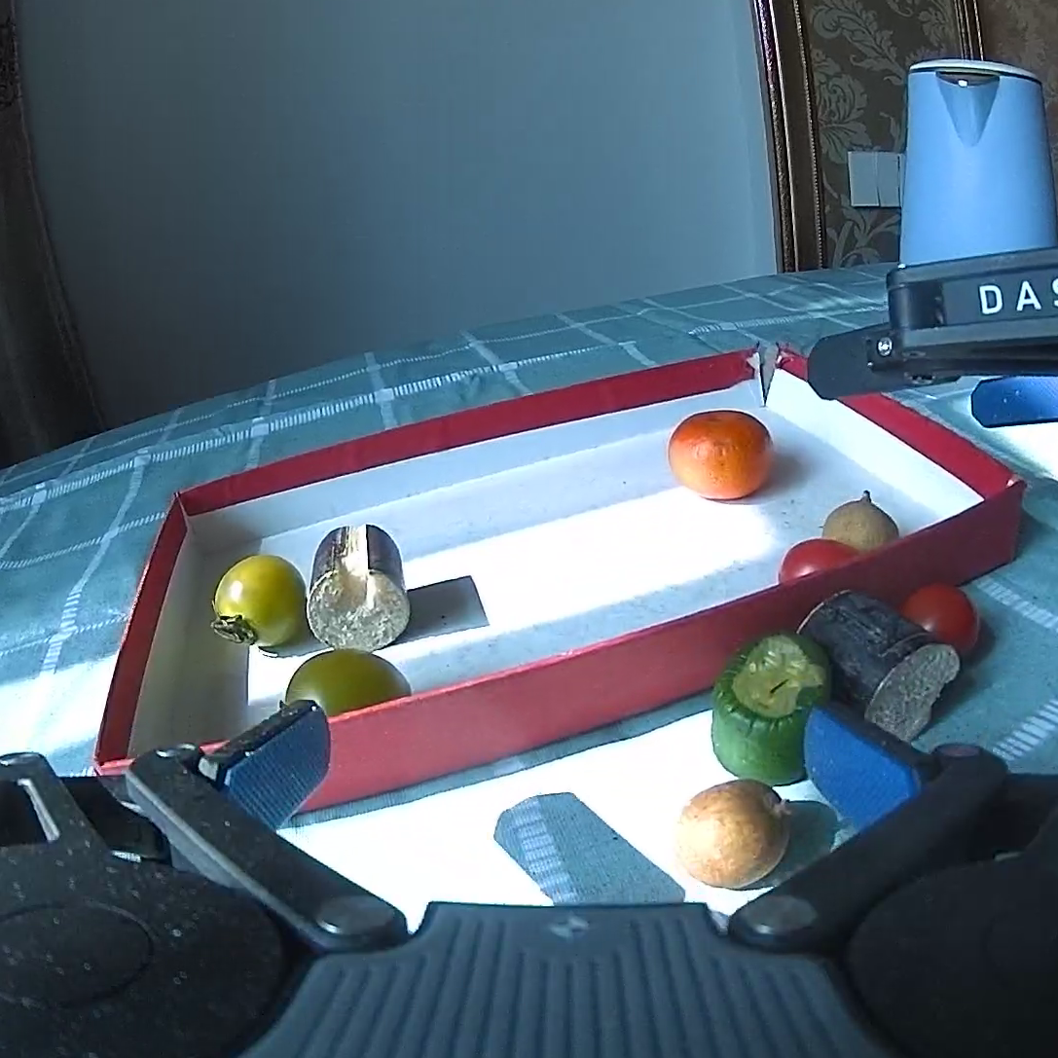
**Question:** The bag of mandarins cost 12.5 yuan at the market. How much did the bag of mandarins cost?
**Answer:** The bag of mandarins cost 12.5 yuan.

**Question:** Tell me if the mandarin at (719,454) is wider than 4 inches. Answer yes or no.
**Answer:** no

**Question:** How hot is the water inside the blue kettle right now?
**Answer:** I can't tell from the photo how hot any water in the kettle is.

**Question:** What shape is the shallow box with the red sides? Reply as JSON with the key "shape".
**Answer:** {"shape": "rectangular"}

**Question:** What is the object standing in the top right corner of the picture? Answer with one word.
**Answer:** Kettle

